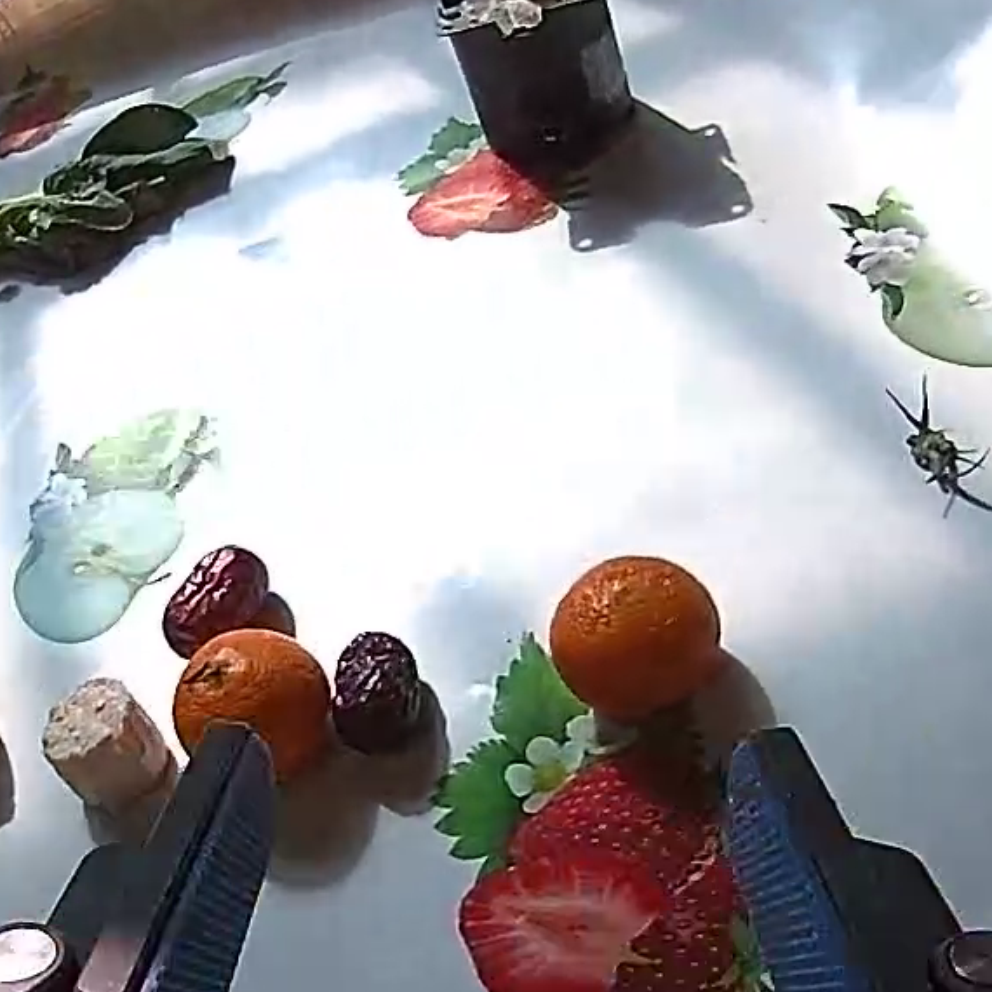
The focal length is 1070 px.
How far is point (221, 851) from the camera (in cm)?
9.4
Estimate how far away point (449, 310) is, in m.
0.326
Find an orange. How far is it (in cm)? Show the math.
Position in the image: (641, 630)
Endpoints: (559, 672), (710, 597)
Size in the image = √((710 - 559)² + (672 - 597)²) = 169 px
True size ≈ 3.3 cm
Distance = focal length · true size / size in the image = 1070 · 3.3 / 169 = 20.9 cm
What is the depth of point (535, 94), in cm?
35.0
